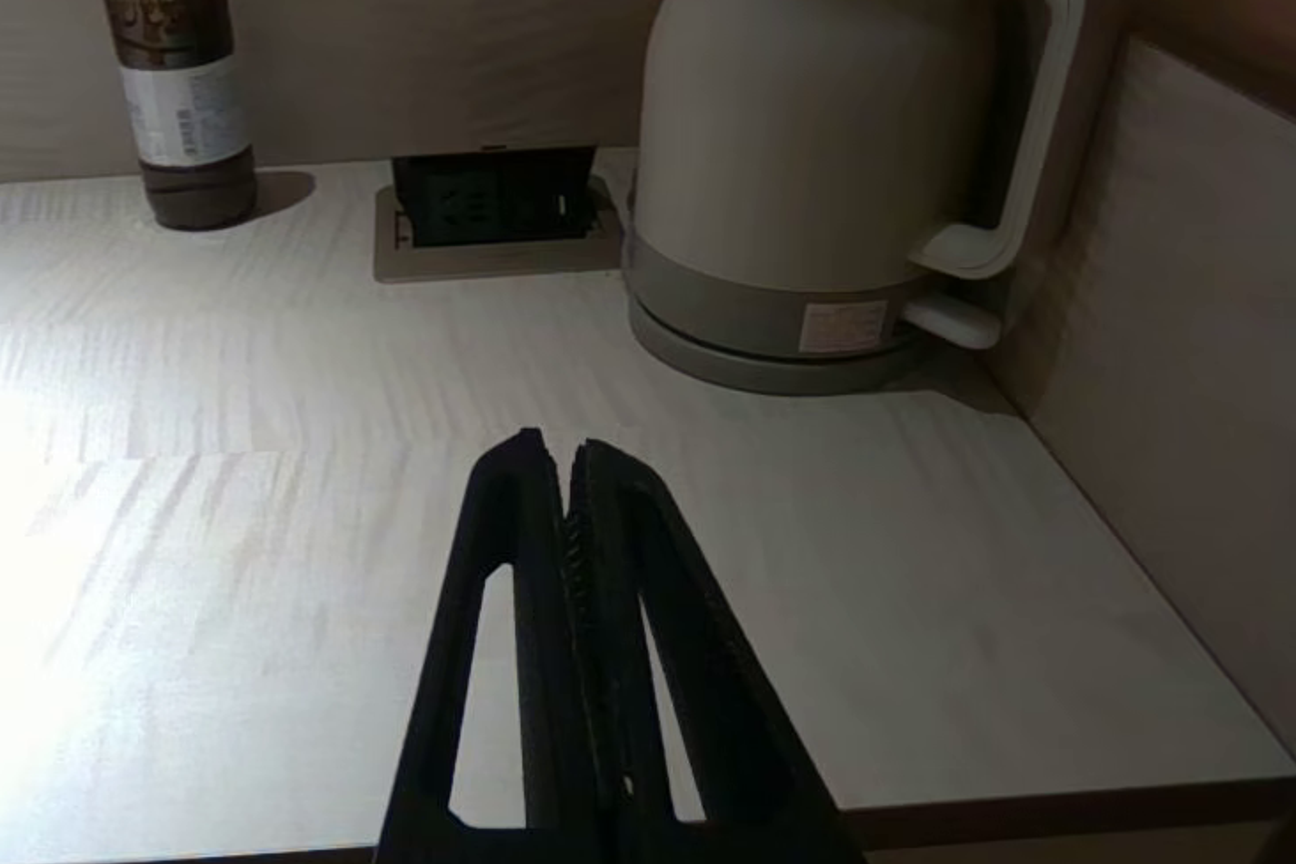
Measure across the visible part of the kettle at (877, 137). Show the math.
Real span ≈ 16.8 cm
Endpoints: (644, 110), (1073, 160)
Span in the image = √((1073 − 644)² + (160 − 110)²) = 432 px
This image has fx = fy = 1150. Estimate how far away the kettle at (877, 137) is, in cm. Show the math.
Depth = focal length × real span / span in the image = 1150 × 16.8 / 432 = 44.7 cm
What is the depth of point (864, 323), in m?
0.473
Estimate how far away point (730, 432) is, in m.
0.477
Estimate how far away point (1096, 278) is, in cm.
41.3
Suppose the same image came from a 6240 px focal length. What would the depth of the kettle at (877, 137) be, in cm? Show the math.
Depth = focal length × real span / span in the image = 6240 × 16.8 / 432 = 242.7 cm
